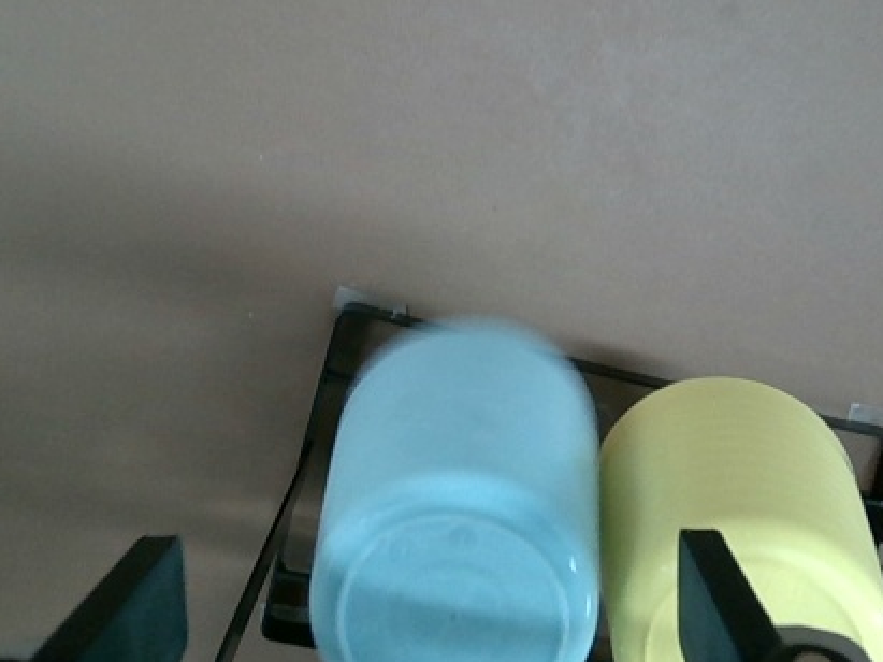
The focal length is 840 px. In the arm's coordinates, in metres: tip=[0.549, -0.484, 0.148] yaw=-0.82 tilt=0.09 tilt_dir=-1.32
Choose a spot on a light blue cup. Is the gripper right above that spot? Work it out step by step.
Light blue cup: pixel (454, 587)
Going straight down, the gripper lands at: (435, 530)
Offset right in the image ~ 0.004 m
Offset up in the image ~ -0.012 m
Image right, in the arm's axes = (cos(yaw), sin(yaw)) = (cos(-0.82), sin(-0.82)) = (0.682, -0.731)
Image up, in the arm's axes = (-sin(yaw), cos(yaw)) = (0.731, 0.682)
Move = offset right * image right + offset up * image up = 0.004 * (0.682, -0.731) + (-0.012) * (0.731, 0.682) = (-0.006, -0.011) m
New position = tip + move = (0.549, -0.484) + (-0.006, -0.011) = (0.543, -0.495) m
Distance to move = sqrt((-0.006)**2 + (-0.011)**2) = 0.013 m
Lined up (within 0.02 m)? 0.013 < 0.02, so yes
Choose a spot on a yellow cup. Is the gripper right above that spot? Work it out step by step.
Yellow cup: pixel (722, 454)
Going straight down, the gripper lands at: (435, 530)
Offset right in the image ~ 0.067 m
Offset up in the image ~ 0.006 m
Image right, in the arm's axes = (cos(yaw), sin(yaw)) = (cos(-0.82), sin(-0.82)) = (0.682, -0.731)
Image up, in the arm's axes = (-sin(yaw), cos(yaw)) = (0.731, 0.682)
Move = offset right * image right + offset up * image up = 0.067 * (0.682, -0.731) + 0.006 * (0.731, 0.682) = (0.050, -0.045) m
New position = tip + move = (0.549, -0.484) + (0.050, -0.045) = (0.599, -0.529) m
Distance to move = sqrt(0.050**2 + (-0.045)**2) = 0.067 m
Lined up (within 0.02 m)? 0.067 >= 0.02, so no
